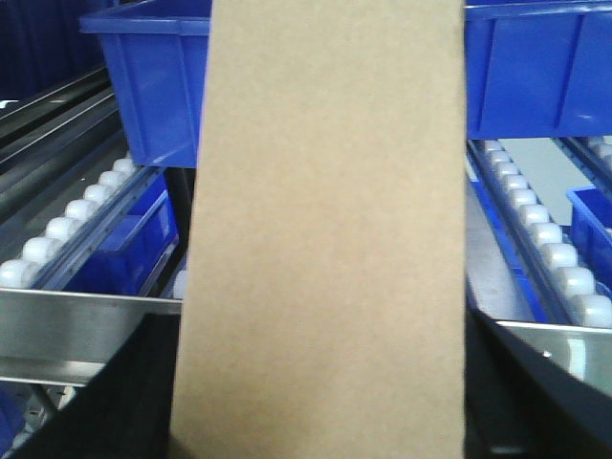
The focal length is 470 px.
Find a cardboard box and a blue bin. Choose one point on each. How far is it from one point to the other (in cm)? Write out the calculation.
Cardboard box: at (325, 240), depth ≈ 8.3 cm
Blue bin: at (158, 86), depth ≈ 53.5 cm
Difference in the image plane ≈ 22.4 cm
Depth difference = 53.5 - 8.3 = 45.2 cm
Distance = √(difference in the image plane² + depth difference²) = √(22.4² + 45.2²) = 50.4 cm
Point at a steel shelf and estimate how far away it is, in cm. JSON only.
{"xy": [77, 310], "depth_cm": 34.6}
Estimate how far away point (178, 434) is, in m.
0.080
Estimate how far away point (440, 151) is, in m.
0.084
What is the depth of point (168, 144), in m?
0.575
